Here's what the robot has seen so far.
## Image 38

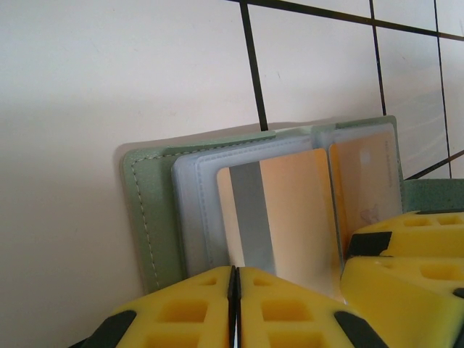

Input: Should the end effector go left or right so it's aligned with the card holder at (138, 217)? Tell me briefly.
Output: The answer is left.
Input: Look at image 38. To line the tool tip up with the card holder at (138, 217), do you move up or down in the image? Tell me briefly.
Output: Move up in the image.
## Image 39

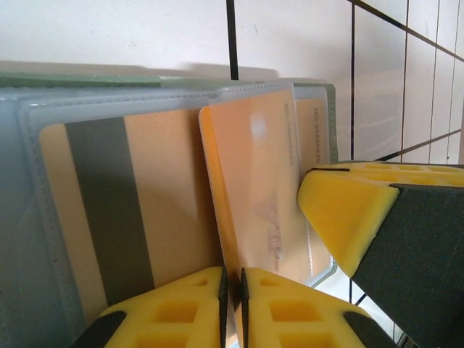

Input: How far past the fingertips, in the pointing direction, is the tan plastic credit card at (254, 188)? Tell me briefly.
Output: 19 millimetres forward.
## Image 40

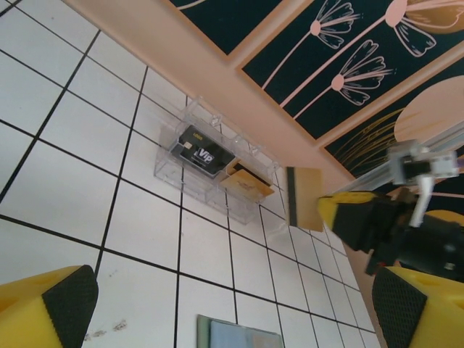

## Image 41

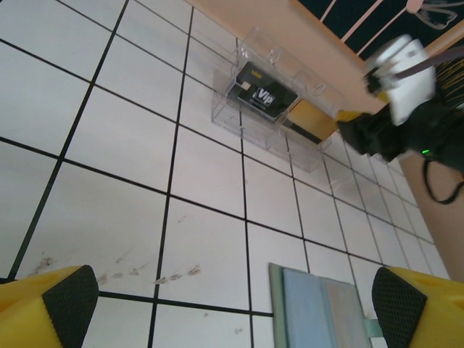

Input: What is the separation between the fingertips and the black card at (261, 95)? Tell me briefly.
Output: About 340 millimetres straight-line.
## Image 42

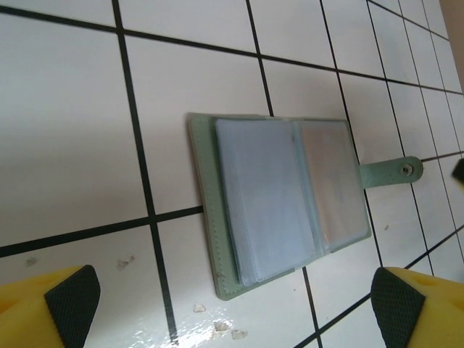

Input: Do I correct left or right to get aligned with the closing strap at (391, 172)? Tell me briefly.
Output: Going by the photo, right.
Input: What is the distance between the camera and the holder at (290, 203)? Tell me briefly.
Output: About 191 millimetres from the camera.
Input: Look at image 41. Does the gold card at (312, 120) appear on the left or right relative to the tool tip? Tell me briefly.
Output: Going by the photo, right.
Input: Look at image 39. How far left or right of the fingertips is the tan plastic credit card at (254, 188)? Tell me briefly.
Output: Best guess: 7 millimetres right.
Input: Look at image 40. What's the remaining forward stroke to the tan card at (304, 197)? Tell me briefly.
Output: The tan card at (304, 197): 249 millimetres.
